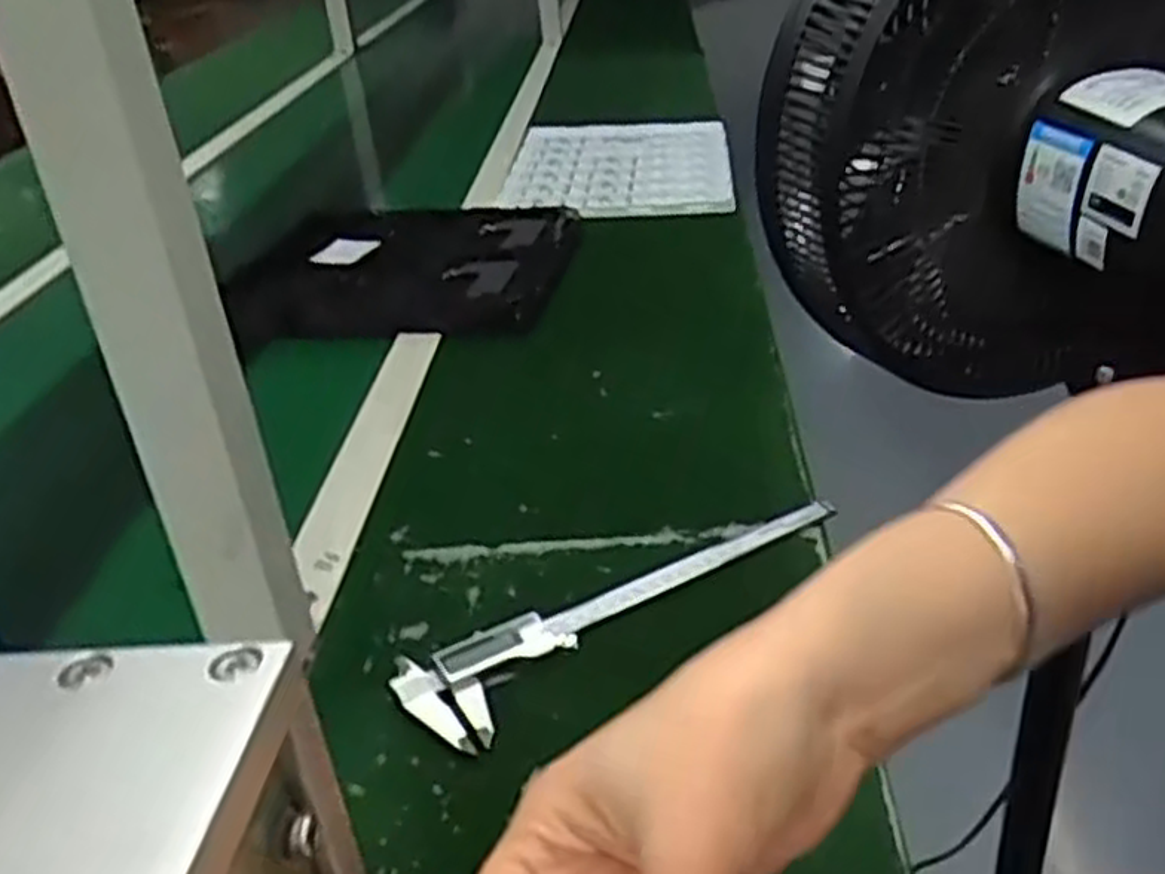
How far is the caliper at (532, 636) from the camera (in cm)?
59.8
